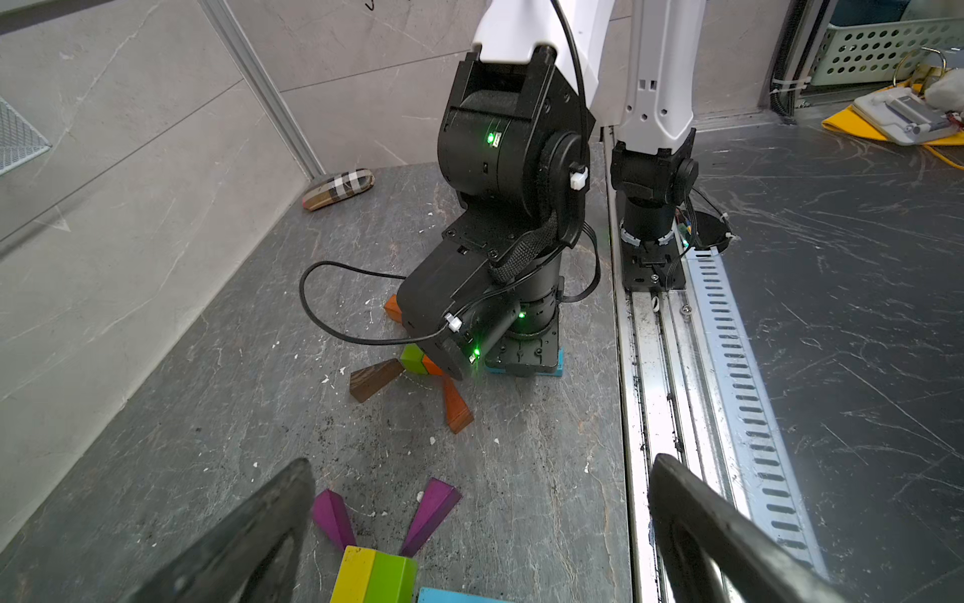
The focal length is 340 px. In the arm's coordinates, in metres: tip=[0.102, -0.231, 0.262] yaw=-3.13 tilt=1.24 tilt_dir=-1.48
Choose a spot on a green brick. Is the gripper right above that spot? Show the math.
Green brick: at (393, 570)
Where the gripper would land: (555, 576)
Offset right in the image ≈ -0.129 m
Offset up in the image ≈ 0.004 m
Image right, in the arm's axes = (cos(yaw), sin(yaw)) = (cos(-3.13), sin(-3.13)) = (-1.000, -0.012)
Image up, in the arm's axes = (-sin(yaw), cos(yaw)) = (0.012, -1.000)
Move = offset right · image right + offset up · image up = -0.129 · (-1.000, -0.012) + 0.004 · (0.012, -1.000) = (0.129, -0.002) m
Goal = tip + move = (0.102, -0.231) + (0.129, -0.002) = (0.231, -0.233) m
Distance to move = √(0.129² + (-0.002)²) = 0.129 m
Lined up (within 0.02 m)? 0.129 ≥ 0.02, so no
